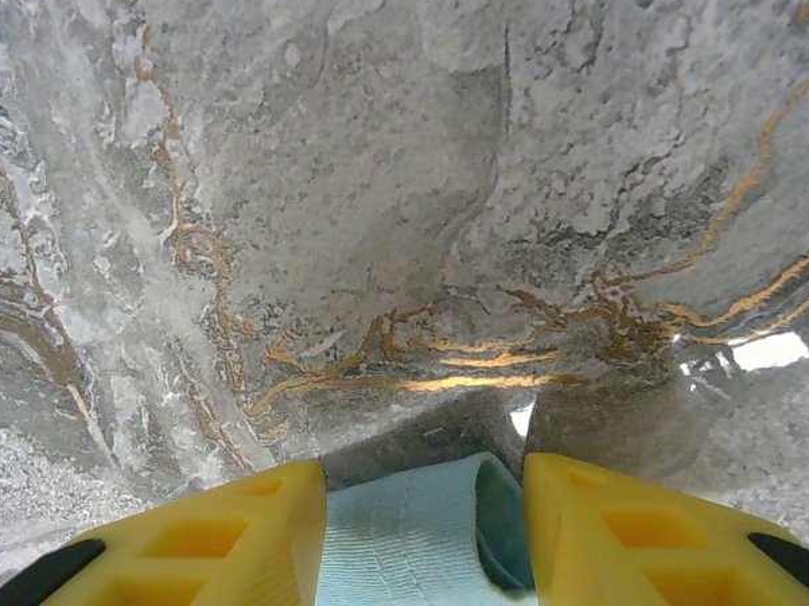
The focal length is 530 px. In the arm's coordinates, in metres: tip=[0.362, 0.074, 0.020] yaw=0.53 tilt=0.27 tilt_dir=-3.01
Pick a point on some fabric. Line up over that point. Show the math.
Fabric: pixel (430, 535)
Going straight down, the gripper lands at: (423, 482)
Offset right in the picture ~ 0.002 m
Offset up in the picture ~ -0.006 m
Picture right, in the arm's axes = (cos(yaw), sin(yaw)) = (cos(0.53), sin(0.53)) = (0.863, 0.506)
Picture up, in the arm's axes = (-sin(yaw), cos(yaw)) = (-0.506, 0.863)
Move = offset right * picture right + offset up * picture up = 0.002 * (0.863, 0.506) + (-0.006) * (-0.506, 0.863) = (0.005, -0.004) m
New position = tip + move = (0.362, 0.074) + (0.005, -0.004) = (0.367, 0.070) m
Distance to move = sqrt(0.005**2 + (-0.004)**2) = 0.006 m
Lined up before moving (within 0.02 m)? 0.006 < 0.02, so yes
